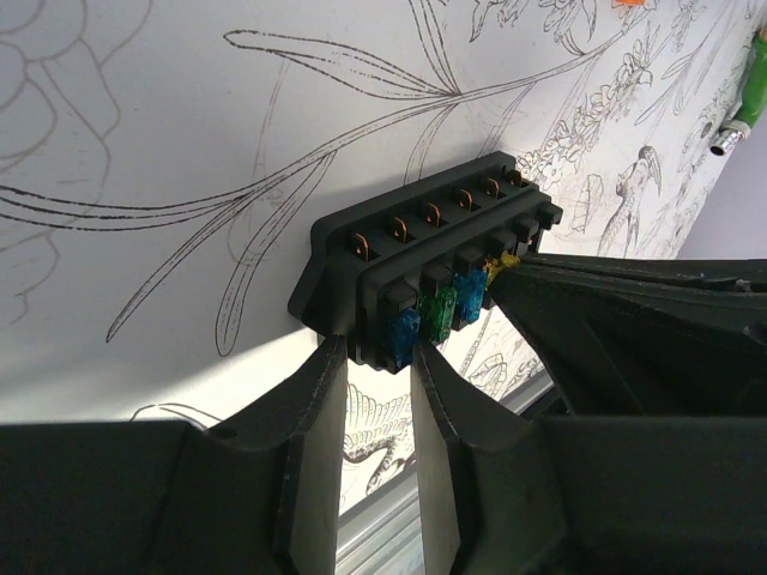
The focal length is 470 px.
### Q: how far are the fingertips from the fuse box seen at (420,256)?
Close to 34mm.

